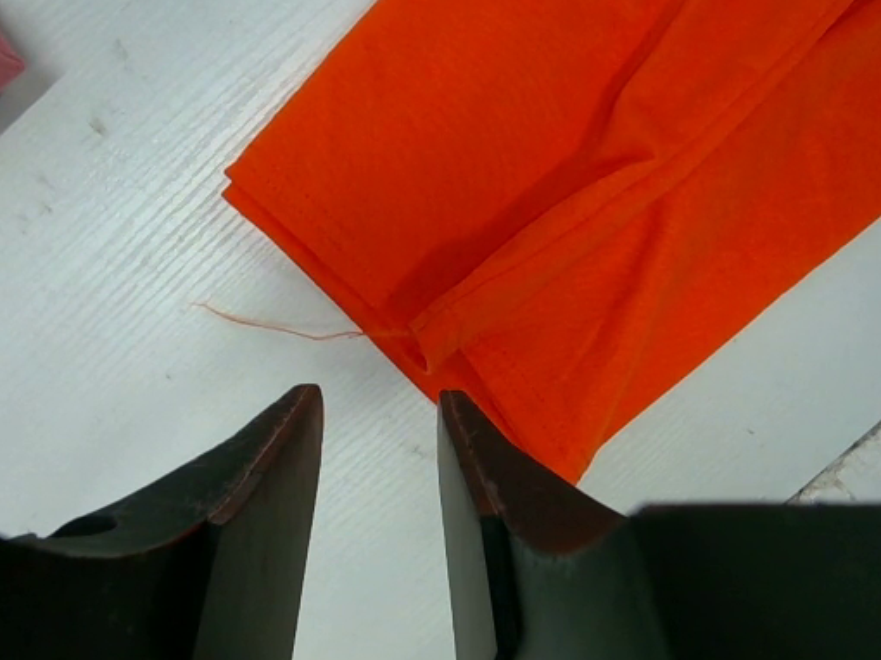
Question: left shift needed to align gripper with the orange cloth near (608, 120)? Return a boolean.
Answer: false

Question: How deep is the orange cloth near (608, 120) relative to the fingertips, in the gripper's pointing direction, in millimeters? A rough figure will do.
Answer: 147 millimeters

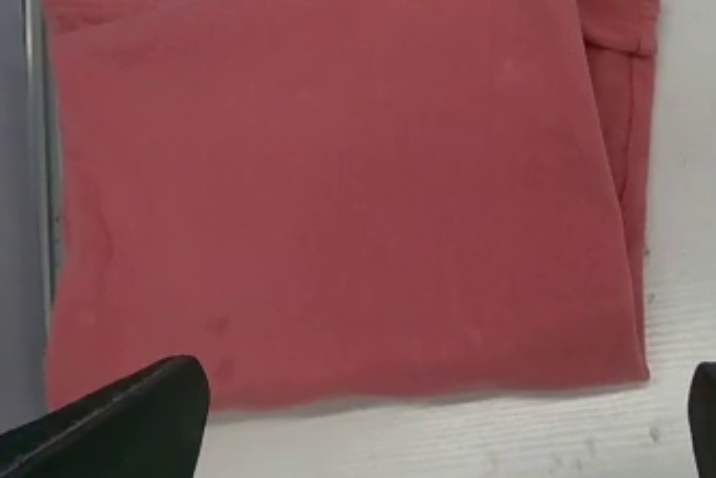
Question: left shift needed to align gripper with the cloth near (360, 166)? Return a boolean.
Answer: true

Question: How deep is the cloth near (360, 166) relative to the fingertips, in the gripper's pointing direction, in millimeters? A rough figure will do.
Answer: 192 millimeters

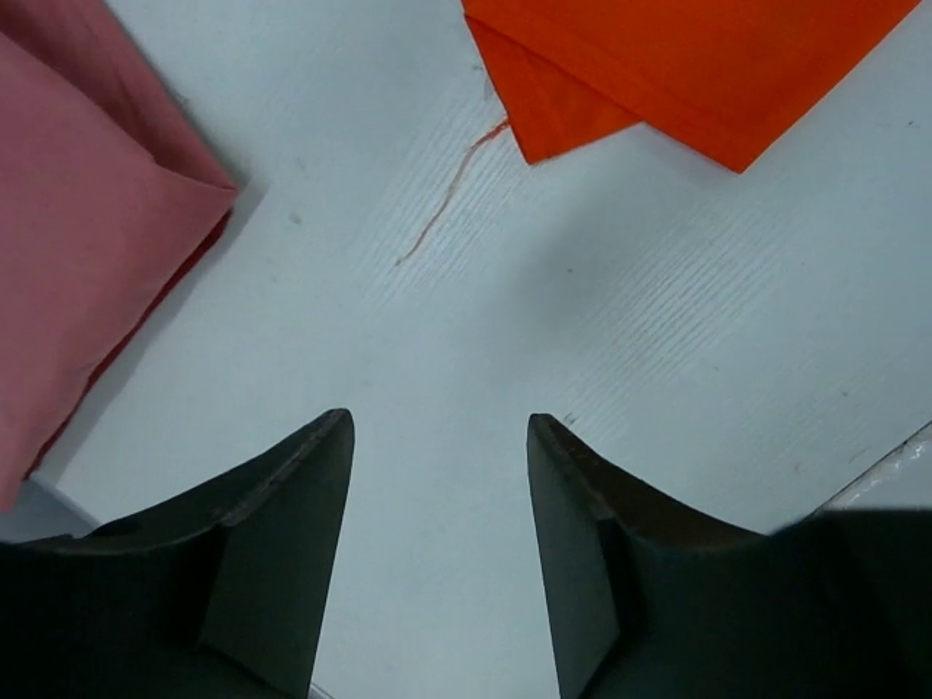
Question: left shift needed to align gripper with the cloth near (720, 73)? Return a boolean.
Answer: false

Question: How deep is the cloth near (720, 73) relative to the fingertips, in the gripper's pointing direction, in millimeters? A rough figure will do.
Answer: 182 millimeters

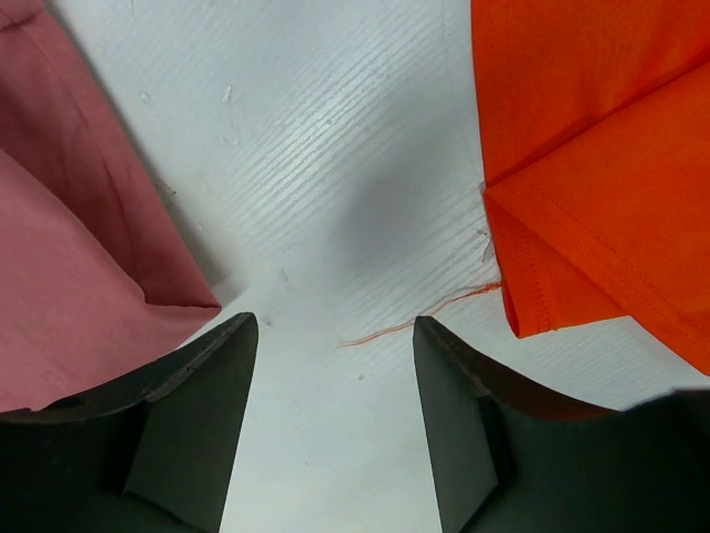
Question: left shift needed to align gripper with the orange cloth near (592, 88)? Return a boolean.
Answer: false

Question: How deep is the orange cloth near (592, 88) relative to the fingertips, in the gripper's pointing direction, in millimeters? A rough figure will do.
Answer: 99 millimeters

